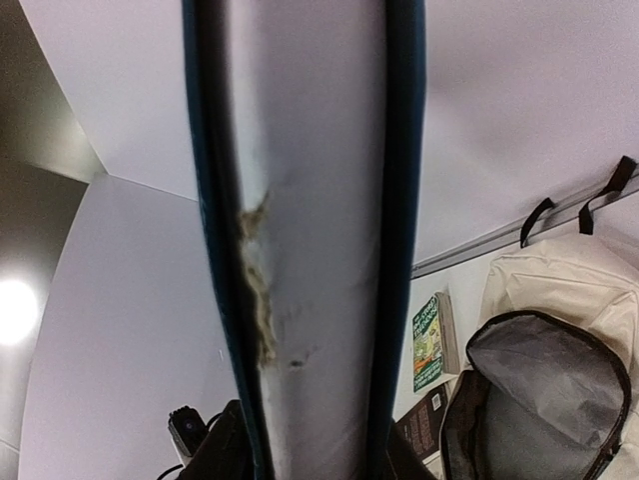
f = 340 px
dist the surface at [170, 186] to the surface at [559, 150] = 87 centimetres
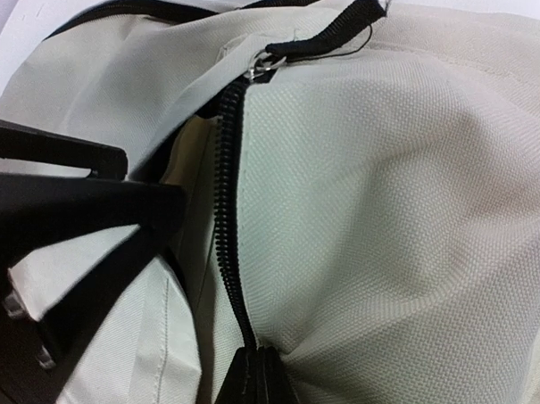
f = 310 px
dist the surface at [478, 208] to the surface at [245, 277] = 8 centimetres
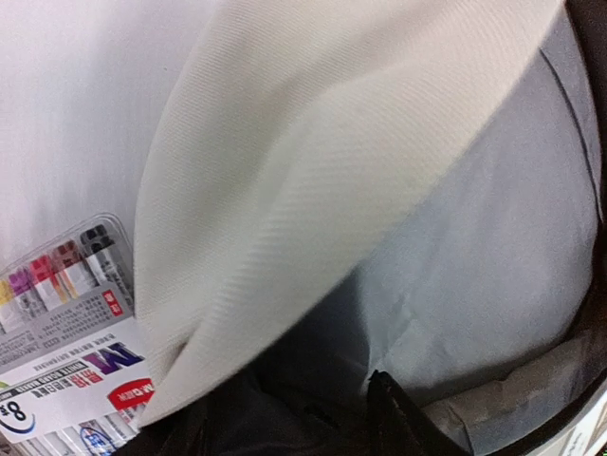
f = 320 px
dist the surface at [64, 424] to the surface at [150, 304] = 7 centimetres
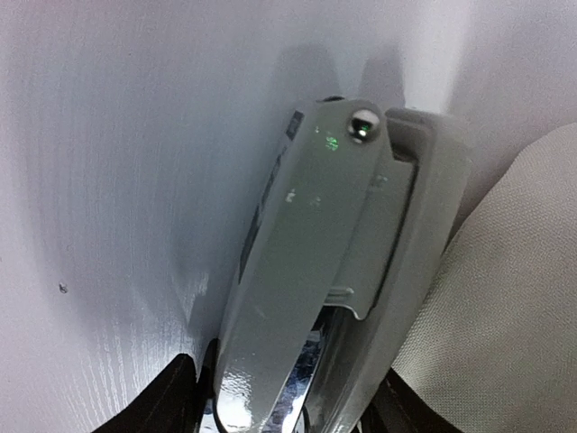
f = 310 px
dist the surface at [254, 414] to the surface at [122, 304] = 5 centimetres
